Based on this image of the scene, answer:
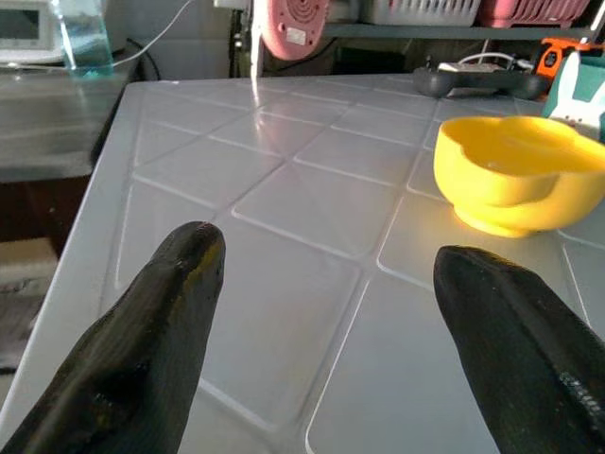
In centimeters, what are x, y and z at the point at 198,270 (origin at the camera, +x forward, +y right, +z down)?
(8.1, -2.2, 1.0)

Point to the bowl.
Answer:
(509, 175)

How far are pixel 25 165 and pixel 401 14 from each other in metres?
0.64

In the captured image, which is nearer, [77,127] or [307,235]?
[307,235]

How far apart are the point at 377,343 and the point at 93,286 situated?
14.9cm

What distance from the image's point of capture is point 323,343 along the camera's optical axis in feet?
0.57

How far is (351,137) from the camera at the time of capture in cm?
41.6

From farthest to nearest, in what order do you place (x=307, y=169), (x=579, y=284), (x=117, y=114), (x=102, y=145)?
(x=117, y=114) → (x=102, y=145) → (x=307, y=169) → (x=579, y=284)

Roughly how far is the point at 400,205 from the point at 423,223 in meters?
0.03

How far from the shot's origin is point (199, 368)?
8.5 centimetres

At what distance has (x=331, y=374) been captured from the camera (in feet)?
0.52

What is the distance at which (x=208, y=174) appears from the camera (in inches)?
12.79

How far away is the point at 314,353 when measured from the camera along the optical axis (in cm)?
16.7

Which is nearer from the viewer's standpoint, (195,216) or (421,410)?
(421,410)

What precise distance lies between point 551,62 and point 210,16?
0.71 meters

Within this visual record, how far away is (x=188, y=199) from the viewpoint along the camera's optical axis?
0.942ft

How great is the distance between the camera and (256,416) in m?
0.14

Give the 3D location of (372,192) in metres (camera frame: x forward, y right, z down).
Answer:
(0.304, 0.056, -0.025)
